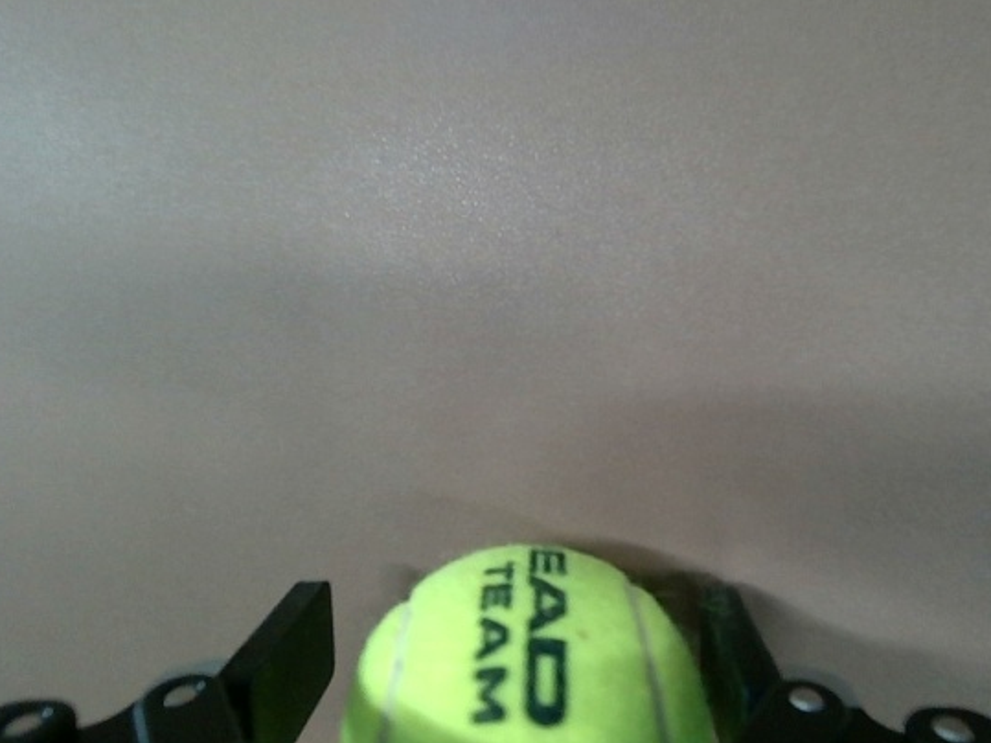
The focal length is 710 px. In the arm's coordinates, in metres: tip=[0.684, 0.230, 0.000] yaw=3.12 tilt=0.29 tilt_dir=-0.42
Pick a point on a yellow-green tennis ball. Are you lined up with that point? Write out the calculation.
Yellow-green tennis ball: at (524, 670)
Going straight down, the gripper lands at: (521, 609)
Offset right in the picture ~ 0.018 m
Offset up in the picture ~ 0.010 m, after correcting for the viewing angle (in raw pixels, the point is below the landing spot)
Picture right, in the arm's axes = (cos(yaw), sin(yaw)) = (cos(3.12), sin(3.12)) = (-1.000, 0.022)
Picture up, in the arm's axes = (-sin(yaw), cos(yaw)) = (-0.022, -1.000)
Move = offset right * picture right + offset up * picture up = 0.018 * (-1.000, 0.022) + 0.010 * (-0.022, -1.000) = (-0.018, -0.010) m
Target = tip + move = (0.684, 0.230) + (-0.018, -0.010) = (0.666, 0.220) m
Length of the move = sqrt((-0.018)**2 + (-0.010)**2) = 0.021 m
Lined up (within 0.02 m)? 0.021 >= 0.02, so no
